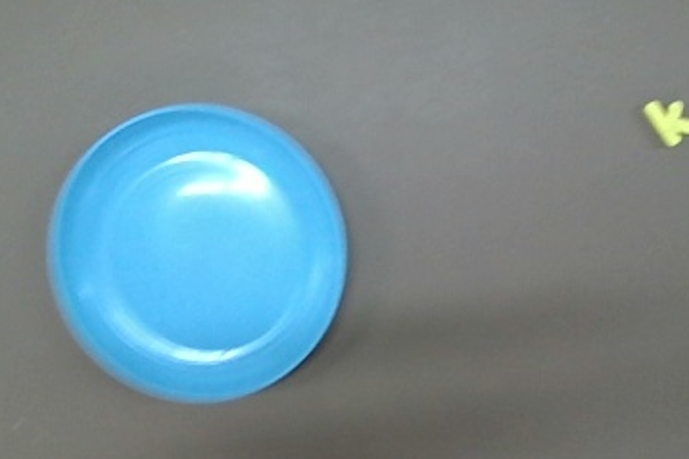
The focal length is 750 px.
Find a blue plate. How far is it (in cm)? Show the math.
Location: (200, 237)
Endpoints: (48, 252), (346, 252)
Size in the image = 346 − 48 = 298 px
Physical size ≈ 20.2 cm
Depth = focal length × physical size / size in the image = 750 × 20.2 / 298 = 50.8 cm
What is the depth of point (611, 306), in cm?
52.2
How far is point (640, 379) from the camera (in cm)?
53.0
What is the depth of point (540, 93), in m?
0.50
